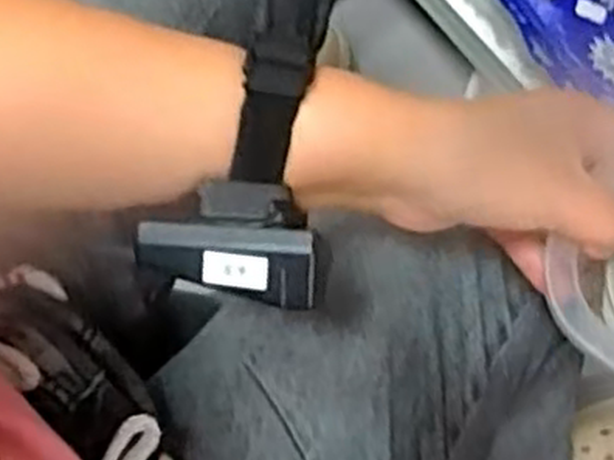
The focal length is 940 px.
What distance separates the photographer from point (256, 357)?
17.77 inches

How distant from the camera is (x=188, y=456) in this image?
17.00 inches

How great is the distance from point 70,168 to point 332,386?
0.501ft

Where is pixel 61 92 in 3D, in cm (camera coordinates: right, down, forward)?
(-8.7, -4.9, 35.4)

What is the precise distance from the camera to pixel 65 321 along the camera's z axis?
0.448 meters

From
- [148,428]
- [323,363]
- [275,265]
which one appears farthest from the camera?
[323,363]

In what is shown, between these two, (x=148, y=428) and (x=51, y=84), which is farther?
(x=148, y=428)

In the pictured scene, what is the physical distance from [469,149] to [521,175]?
0.078 ft

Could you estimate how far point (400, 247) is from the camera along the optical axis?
448 mm

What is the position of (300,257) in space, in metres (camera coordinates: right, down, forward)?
(-0.002, 0.010, 0.354)

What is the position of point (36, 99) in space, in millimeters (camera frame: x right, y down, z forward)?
(-95, -46, 354)

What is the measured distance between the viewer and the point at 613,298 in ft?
1.312

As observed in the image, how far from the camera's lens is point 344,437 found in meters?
0.427

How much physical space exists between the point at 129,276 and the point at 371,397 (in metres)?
0.147

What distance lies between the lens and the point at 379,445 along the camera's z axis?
1.403 feet

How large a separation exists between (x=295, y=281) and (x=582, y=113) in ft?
0.467

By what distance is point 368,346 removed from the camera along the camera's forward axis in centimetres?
43.5

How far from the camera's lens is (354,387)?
0.431 m

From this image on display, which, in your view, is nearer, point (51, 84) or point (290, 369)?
point (51, 84)

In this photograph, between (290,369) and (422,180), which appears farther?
(290,369)

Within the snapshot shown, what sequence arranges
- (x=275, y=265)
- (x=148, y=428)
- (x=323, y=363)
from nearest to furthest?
(x=275, y=265)
(x=148, y=428)
(x=323, y=363)

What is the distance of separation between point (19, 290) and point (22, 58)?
13.3 centimetres

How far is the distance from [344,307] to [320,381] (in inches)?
1.42
